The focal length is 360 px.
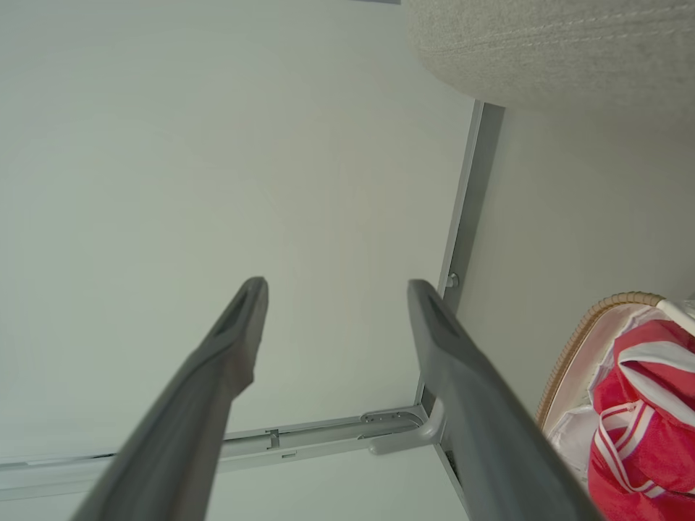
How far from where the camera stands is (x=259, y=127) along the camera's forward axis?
0.603 metres

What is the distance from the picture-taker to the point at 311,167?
2.147 feet

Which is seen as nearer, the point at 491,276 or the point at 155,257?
the point at 155,257

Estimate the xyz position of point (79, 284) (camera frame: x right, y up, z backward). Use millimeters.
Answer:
(-514, -47, -641)

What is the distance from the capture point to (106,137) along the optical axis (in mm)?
548

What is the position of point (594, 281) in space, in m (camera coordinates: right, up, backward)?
(0.366, -0.032, -0.544)

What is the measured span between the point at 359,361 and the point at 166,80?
72.6cm

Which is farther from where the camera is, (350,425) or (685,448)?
(350,425)

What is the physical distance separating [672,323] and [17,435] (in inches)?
47.41

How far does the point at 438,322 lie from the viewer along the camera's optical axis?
0.092m

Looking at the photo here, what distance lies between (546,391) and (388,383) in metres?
0.568

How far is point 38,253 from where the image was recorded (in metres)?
0.597

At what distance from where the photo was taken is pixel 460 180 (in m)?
0.737

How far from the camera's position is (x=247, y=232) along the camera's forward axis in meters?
0.682

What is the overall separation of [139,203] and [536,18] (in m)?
0.629

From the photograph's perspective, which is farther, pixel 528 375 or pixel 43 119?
pixel 528 375

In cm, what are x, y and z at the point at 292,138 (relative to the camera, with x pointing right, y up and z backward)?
(-9.7, 21.6, -62.4)

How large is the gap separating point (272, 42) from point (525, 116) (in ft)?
1.506

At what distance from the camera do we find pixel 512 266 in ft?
2.344

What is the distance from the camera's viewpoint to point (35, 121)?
20.13 inches

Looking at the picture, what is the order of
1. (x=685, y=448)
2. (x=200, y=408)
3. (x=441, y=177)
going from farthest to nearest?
(x=441, y=177) → (x=685, y=448) → (x=200, y=408)

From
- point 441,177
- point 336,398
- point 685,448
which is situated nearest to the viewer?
point 685,448

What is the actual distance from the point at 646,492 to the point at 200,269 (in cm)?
70.3
